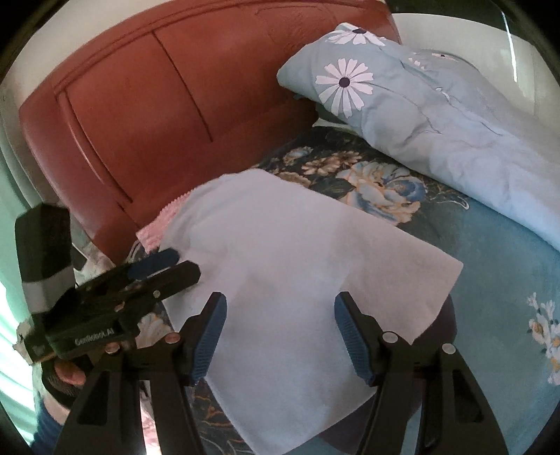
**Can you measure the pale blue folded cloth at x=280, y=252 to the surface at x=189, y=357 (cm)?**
about 11.3 cm

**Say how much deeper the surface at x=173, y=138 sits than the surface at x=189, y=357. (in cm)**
about 36.8 cm

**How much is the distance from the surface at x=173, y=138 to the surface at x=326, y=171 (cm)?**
about 37.6 cm

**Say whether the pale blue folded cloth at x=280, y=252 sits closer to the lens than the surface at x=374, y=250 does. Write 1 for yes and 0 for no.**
0

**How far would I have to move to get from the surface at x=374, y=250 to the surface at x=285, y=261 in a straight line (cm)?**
about 6.6 cm

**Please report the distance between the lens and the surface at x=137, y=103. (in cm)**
about 33.7 cm

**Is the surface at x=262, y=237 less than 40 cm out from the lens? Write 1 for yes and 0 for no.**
1

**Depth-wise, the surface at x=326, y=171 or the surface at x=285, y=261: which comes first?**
the surface at x=285, y=261

